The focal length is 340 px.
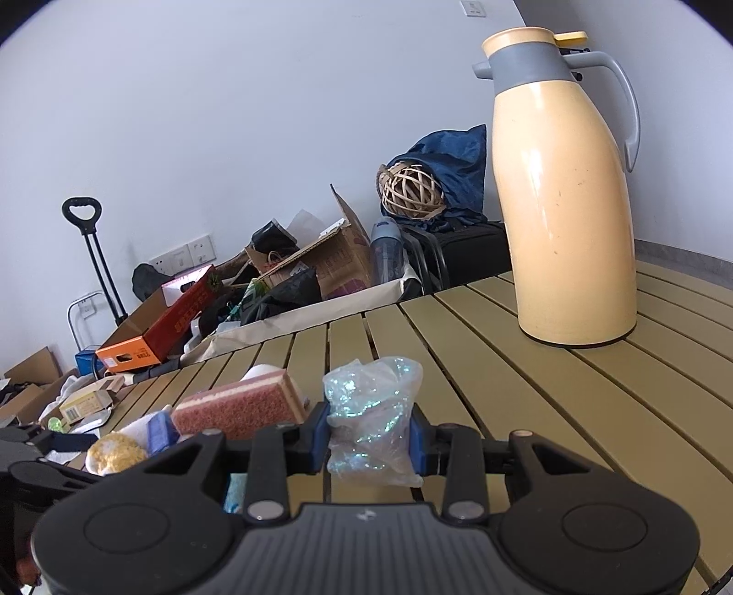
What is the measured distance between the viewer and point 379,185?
979 mm

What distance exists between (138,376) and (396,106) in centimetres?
108.5

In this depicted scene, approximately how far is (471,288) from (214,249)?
884 millimetres

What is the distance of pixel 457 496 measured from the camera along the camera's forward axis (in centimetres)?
6.2

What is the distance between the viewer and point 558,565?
0.038 meters

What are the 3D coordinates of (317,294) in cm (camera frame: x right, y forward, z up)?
(-9.6, 63.8, 6.8)

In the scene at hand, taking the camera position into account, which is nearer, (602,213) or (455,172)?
(602,213)

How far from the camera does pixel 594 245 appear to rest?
9.55 inches

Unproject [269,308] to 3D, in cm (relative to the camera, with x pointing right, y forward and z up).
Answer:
(-17.9, 60.1, 3.9)

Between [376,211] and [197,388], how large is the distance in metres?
0.804

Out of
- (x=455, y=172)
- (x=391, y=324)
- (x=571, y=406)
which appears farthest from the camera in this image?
(x=455, y=172)

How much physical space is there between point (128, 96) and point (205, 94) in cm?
35.1

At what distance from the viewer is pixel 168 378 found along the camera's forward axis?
0.550 metres

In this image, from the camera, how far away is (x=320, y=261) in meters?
0.700

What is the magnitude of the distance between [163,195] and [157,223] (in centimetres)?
10.2

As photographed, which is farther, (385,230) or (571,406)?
(385,230)

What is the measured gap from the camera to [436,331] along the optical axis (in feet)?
1.380

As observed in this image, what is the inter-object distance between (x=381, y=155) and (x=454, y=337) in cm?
83.9

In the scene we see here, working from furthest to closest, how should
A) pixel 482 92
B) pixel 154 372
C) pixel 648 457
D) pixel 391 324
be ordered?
pixel 482 92 → pixel 154 372 → pixel 391 324 → pixel 648 457

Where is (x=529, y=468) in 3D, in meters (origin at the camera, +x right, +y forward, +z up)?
(0.038, 0.069, -0.032)

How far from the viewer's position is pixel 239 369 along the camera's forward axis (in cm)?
49.0

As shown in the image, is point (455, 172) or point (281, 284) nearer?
point (281, 284)

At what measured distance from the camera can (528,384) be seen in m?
0.263
